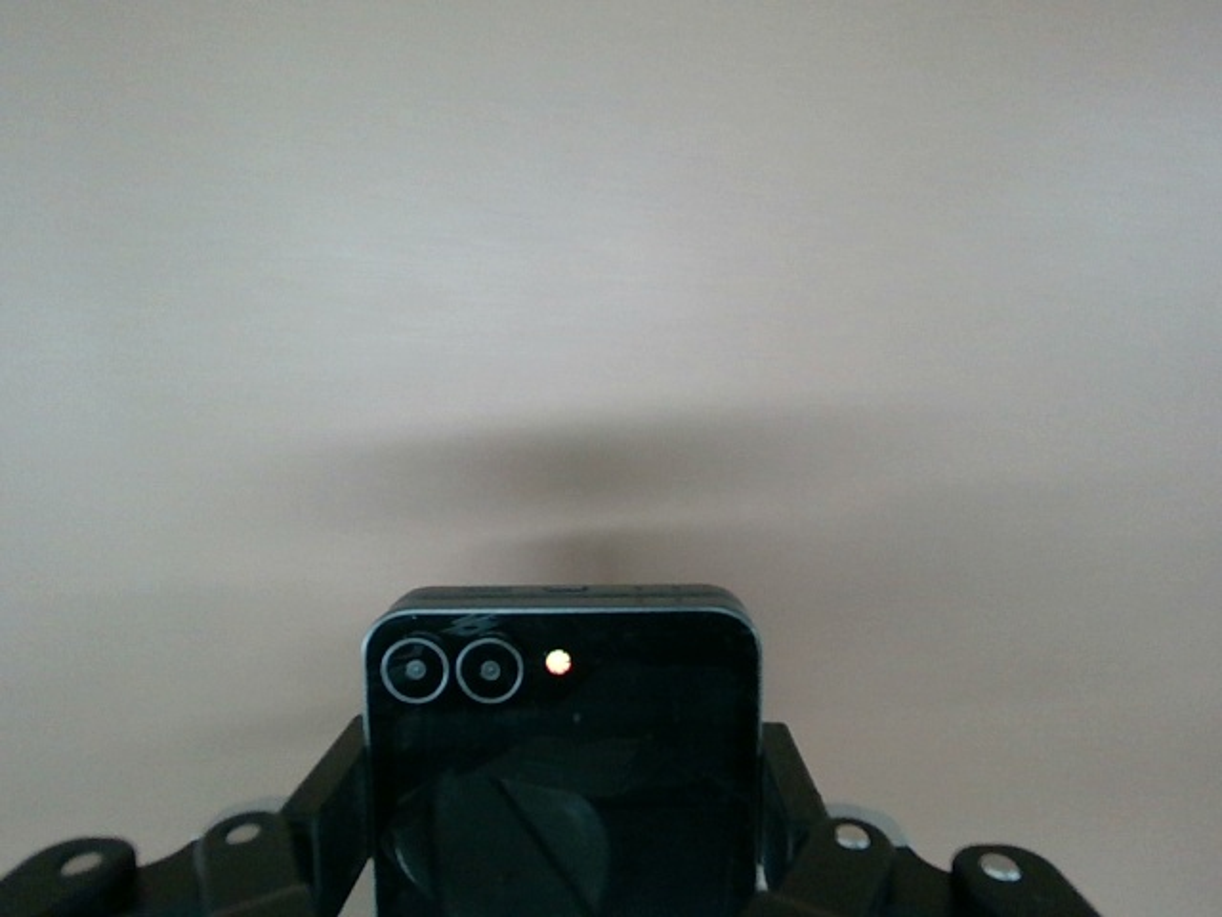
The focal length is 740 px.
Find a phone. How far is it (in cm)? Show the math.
Position in the image: (562, 734)
Edge pixels: (370, 753), (759, 750)
Apparent size = √((759 − 370)² + (753 − 750)²) = 389 px
Physical size ≈ 6.9 cm
Distance from the camera = focal length × physical size ÷ apparent size = 740 × 6.9 ÷ 389 = 13.1 cm
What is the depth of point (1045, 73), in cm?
26.0
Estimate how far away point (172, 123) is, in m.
0.238
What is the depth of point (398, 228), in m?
0.249
